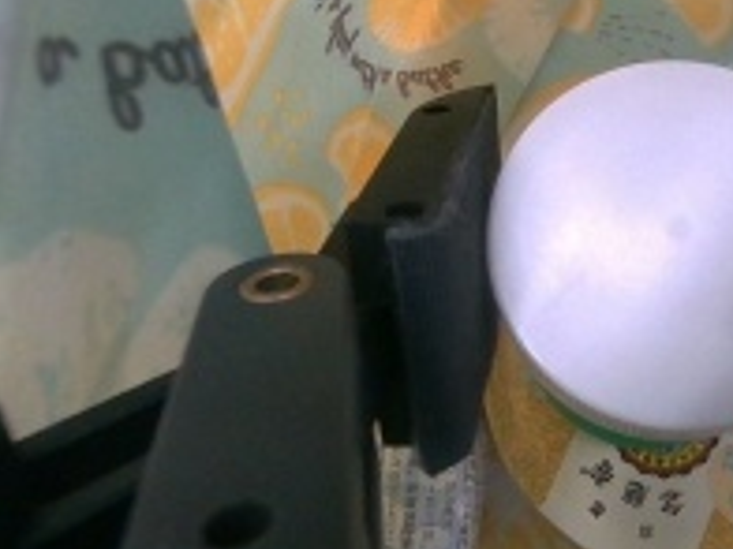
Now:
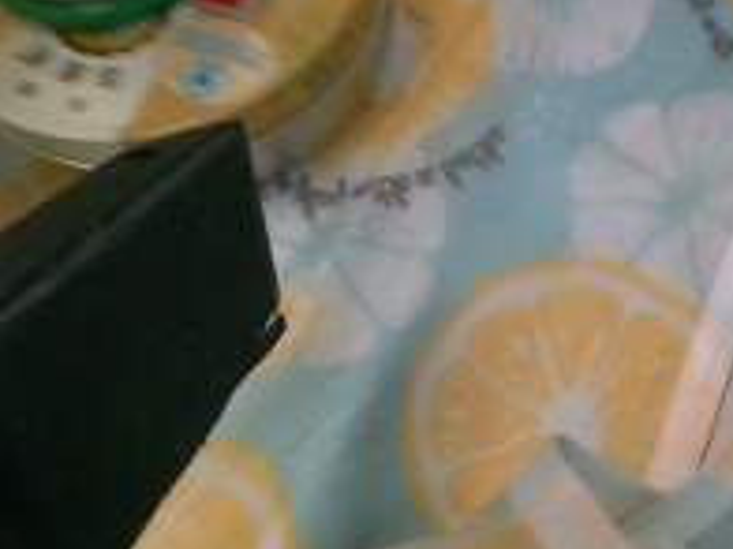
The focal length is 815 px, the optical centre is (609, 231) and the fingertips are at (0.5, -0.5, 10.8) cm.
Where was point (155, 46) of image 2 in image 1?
[710, 469]
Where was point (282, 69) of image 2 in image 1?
out of view
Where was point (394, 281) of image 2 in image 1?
out of view
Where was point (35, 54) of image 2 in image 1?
[601, 470]
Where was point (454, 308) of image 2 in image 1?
out of view
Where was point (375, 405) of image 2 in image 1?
out of view
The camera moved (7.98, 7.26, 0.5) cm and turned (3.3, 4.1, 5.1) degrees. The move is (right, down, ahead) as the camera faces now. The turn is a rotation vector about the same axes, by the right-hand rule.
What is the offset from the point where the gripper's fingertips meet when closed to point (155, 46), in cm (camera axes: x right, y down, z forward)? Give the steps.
Match in image 1: (710, 469)
Lens distortion: small
With the camera's turn undone = (710, 469) rotated by (-3.3, -4.1, -5.1) degrees = (676, 511)
Disparity in x = 676 - 155 = 521 px
Pixels from centre = 676 - 609 = 67 px
Depth = (focal length · move right - pixels from centre · move ahead) / disparity = (815 · 7.98 - 67 · 0.5) / 521 = (6503.7 - 33.5) / 521 = 6470.2 / 521 = 12.4 cm
Right of the camera = (x - centre x) · depth / focal length = (155 - 609) · 12.4 / 815 = -6.9 cm
Down from the camera = (y - centre y) · depth / focal length = (46 - 231) · 12.4 / 815 = -2.8 cm
From the fingertips = (right, down, depth) - fingertips = (-6.9, -2.8, 12.4) - (0.5, -0.5, 10.8) = (-7.4, -2.3, 1.6) cm
Would closing now pinch that exact spot? no
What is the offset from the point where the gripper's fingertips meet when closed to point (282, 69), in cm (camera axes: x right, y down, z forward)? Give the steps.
Match in image 1: out of view, so can't triangulate
Depth ≈ 12.4 cm
Right of the camera = (x - centre x) · depth / focal length = (282 - 609) · 12.4 / 815 = -5.0 cm
Down from the camera = (y - centre y) · depth / focal length = (69 - 231) · 12.4 / 815 = -2.5 cm
From the fingertips = (right, down, depth) - fingertips = (-5.0, -2.5, 12.4) - (0.5, -0.5, 10.8) = (-5.5, -2.0, 1.6) cm
Would closing now pinch that exact spot? no
